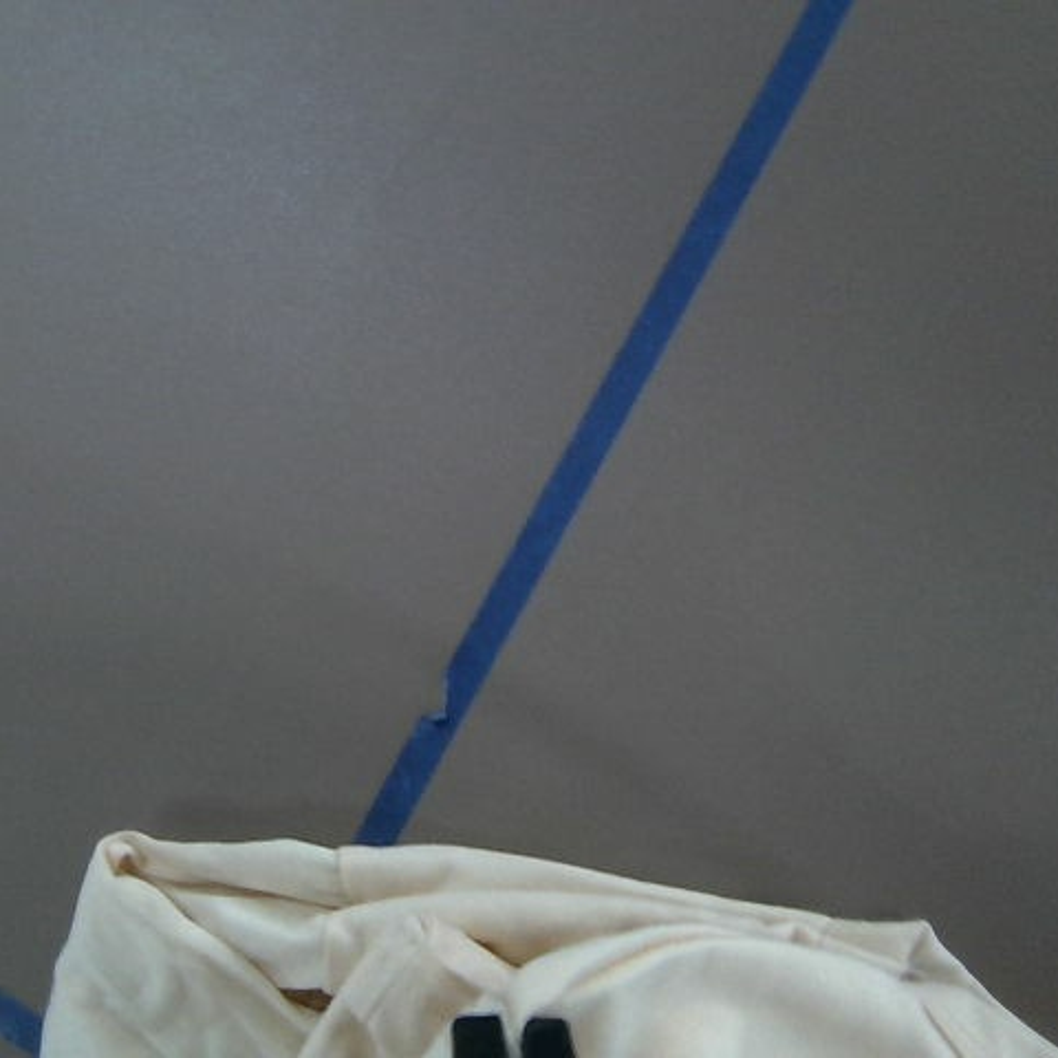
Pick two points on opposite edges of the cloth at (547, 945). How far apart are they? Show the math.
Actual span ≈ 21.0 cm
Opposite edges: (67, 945), (940, 945)
Span in the image = 940 - 67 = 873 px
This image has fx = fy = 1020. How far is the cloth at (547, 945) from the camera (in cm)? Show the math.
Distance = focal length * actual span / span in the image = 1020 * 21.0 / 873 = 24.5 cm
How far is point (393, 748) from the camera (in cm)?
26.3
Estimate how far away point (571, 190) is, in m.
0.27
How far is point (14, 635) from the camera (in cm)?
28.6
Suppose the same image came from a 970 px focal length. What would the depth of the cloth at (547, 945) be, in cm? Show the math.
Distance = focal length * actual span / span in the image = 970 * 21.0 / 873 = 23.3 cm
